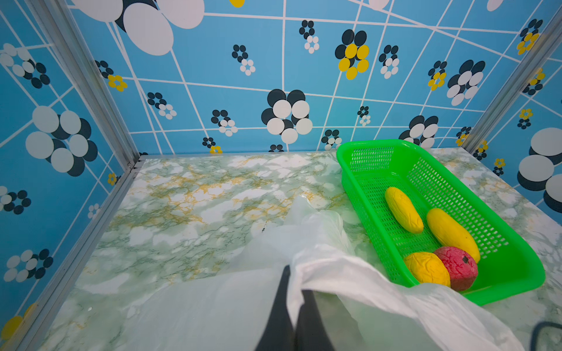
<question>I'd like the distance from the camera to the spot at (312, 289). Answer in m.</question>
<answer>about 0.083 metres</answer>
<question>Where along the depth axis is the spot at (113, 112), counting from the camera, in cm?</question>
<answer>about 49.7 centimetres</answer>
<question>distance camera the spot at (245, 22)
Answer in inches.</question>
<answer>about 17.5 inches</answer>
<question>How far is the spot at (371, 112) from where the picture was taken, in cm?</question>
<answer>about 64.2 centimetres</answer>
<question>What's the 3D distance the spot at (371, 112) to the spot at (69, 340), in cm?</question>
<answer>about 78.0 centimetres</answer>
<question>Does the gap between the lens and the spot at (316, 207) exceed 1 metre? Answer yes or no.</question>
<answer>no</answer>
